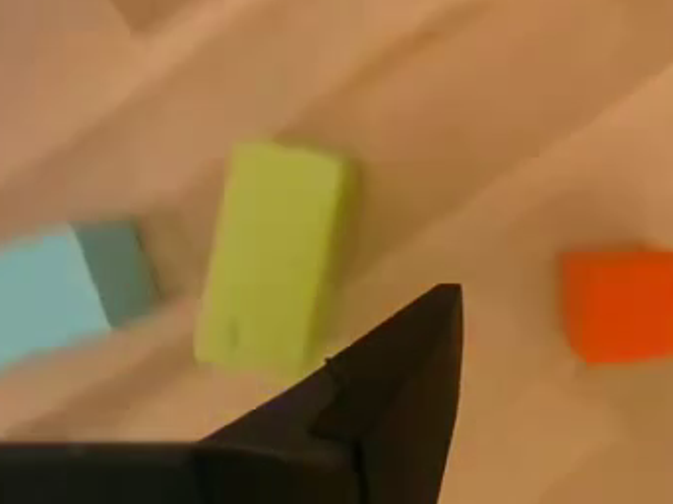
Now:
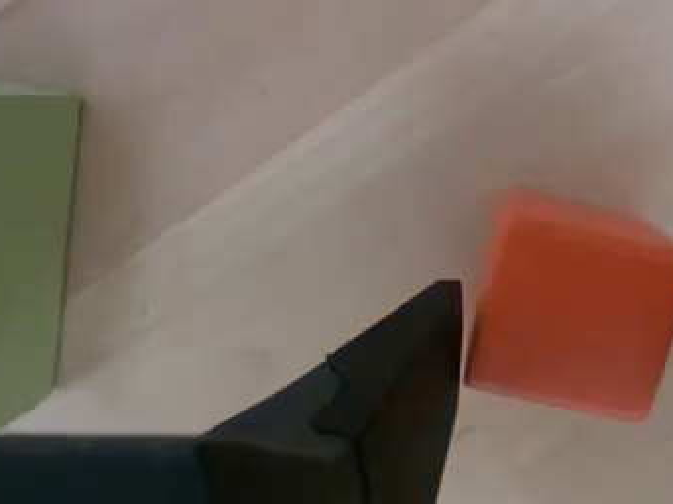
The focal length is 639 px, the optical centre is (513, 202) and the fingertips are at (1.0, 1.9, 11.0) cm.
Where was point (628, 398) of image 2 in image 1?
[663, 347]
